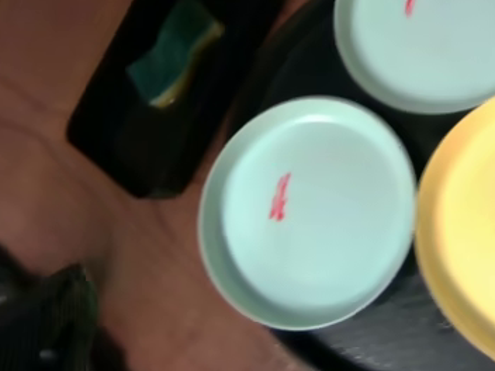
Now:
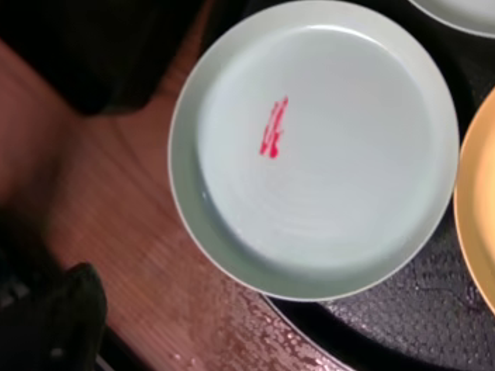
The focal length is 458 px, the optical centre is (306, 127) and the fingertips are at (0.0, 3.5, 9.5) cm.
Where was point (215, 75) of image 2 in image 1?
[235, 160]
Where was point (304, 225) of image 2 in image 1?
[304, 272]
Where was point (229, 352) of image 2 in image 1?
out of view
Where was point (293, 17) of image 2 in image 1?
[292, 113]
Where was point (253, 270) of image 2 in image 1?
[264, 310]
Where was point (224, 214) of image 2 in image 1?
[243, 270]
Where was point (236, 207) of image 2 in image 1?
[253, 263]
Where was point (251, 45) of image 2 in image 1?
[261, 136]
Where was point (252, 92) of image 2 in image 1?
[262, 171]
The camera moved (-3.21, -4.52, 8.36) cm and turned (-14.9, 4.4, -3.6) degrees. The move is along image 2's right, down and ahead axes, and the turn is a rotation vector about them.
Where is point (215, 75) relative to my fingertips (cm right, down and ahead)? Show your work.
In image 1: (235, 160)
Lens distortion: small
With the camera's turn undone = (235, 160) rotated by (14.9, -4.4, 3.6) degrees = (199, 34)
Disparity in y = 34 - 75 = -41 px
Pixels from centre = 34 - 127 = -93 px
Depth = (focal length · move down - pixels from centre · move ahead) / disparity = (458 · (-4.52) - (-93) · 8.36) / (-41) = (-2070.16 - (-777.48)) / (-41) = -1292.68 / (-41) = 31.5 cm
Right of the camera = (x - centre x) · depth / focal length = (215 - 306) · 31.5 / 458 = -6.3 cm
Down from the camera = (y - centre y) · depth / focal length = (75 - 127) · 31.5 / 458 = -3.6 cm
From the fingertips = (right, down, depth) - fingertips = (-6.3, -3.6, 31.5) - (0.0, 3.5, 9.5) = (-6.3, -7.1, 22.0) cm
Between the fingers? no
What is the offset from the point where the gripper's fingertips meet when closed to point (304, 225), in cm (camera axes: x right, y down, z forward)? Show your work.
In image 1: (304, 272)
Lens distortion: small
With the camera's turn undone = (304, 272) rotated by (14.9, -4.4, 3.6) degrees = (264, 147)
Disparity in y = 147 - 225 = -78 px
Pixels from centre = 147 - 127 = 20 px
Depth = (focal length · move down - pixels from centre · move ahead) / disparity = (458 · (-4.52) - 20 · 8.36) / (-78) = (-2070.16 - 167.2) / (-78) = -2237.36 / (-78) = 28.7 cm
Right of the camera = (x - centre x) · depth / focal length = (304 - 306) · 28.7 / 458 = -0.1 cm
Down from the camera = (y - centre y) · depth / focal length = (225 - 127) · 28.7 / 458 = 6.1 cm
From the fingertips = (right, down, depth) - fingertips = (-0.1, 6.1, 28.7) - (0.0, 3.5, 9.5) = (-0.1, 2.6, 19.2) cm
Between the fingers? no
